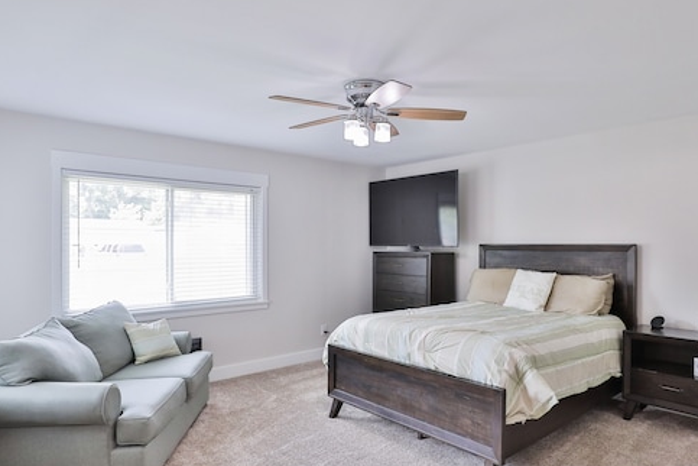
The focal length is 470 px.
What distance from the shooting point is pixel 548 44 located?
7.53 feet

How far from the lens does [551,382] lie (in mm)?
2792

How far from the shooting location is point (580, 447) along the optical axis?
2986mm

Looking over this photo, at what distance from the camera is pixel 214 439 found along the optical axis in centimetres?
326

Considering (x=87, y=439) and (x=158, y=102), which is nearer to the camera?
(x=87, y=439)

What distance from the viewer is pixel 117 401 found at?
2.59 m

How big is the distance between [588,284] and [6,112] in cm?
480

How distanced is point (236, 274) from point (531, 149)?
3288 millimetres

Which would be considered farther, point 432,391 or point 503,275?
point 503,275

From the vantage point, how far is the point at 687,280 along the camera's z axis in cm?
355

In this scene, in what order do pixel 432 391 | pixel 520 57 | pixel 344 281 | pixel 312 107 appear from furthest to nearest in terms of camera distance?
1. pixel 344 281
2. pixel 312 107
3. pixel 432 391
4. pixel 520 57

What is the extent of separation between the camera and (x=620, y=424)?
3359 mm

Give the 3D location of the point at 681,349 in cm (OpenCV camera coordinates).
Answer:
(266, 93, 358)

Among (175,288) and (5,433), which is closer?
(5,433)

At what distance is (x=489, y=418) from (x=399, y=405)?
2.42 ft

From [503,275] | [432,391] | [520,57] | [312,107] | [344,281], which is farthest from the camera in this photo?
[344,281]

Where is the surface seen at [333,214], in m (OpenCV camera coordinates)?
(-0.18, -0.22, 5.71)

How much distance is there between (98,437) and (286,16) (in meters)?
2.31

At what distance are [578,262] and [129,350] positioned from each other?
12.6ft

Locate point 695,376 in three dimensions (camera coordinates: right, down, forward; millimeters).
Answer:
(2419, 1003, 3114)

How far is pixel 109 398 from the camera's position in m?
2.51

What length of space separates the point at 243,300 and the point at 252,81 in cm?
267

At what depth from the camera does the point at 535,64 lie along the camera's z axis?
256 cm
